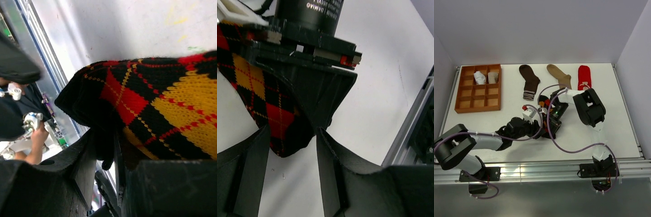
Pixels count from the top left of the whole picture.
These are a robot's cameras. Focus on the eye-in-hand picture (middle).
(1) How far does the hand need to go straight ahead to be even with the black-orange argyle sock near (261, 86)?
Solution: 6.6 cm.
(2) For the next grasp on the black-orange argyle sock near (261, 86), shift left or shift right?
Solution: Left.
